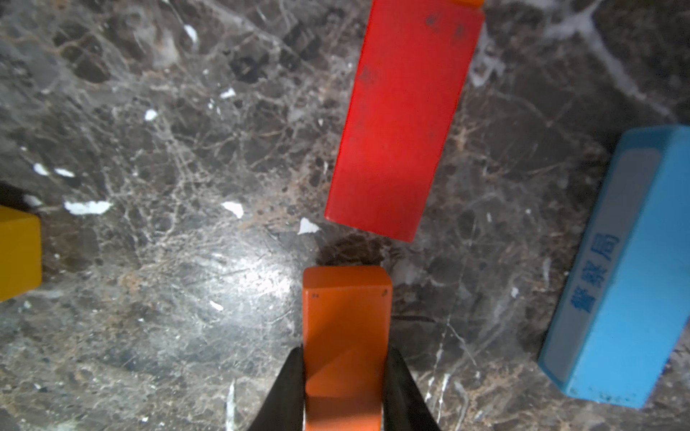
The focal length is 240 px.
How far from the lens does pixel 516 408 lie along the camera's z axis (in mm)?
106

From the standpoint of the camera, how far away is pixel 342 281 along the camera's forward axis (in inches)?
3.17

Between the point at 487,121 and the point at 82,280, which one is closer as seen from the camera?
the point at 487,121

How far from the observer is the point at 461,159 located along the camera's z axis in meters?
0.084

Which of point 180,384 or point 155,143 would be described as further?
point 180,384

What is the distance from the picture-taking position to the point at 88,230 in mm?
96

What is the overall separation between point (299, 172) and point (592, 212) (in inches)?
4.12

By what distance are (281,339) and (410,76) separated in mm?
102

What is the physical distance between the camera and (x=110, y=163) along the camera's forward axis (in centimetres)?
9.0

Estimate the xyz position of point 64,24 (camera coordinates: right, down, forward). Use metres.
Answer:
(-0.091, -0.061, 0.080)

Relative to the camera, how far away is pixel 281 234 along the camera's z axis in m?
0.093

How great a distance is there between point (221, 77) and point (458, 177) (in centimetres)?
8.7

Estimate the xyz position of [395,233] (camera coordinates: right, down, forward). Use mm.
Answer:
(17, 4, 76)

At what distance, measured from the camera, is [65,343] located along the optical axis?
10.9 centimetres

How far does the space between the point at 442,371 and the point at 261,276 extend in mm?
85

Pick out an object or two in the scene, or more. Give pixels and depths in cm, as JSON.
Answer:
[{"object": "short orange block", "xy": [345, 316], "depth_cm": 8.0}]

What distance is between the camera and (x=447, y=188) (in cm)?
8.6
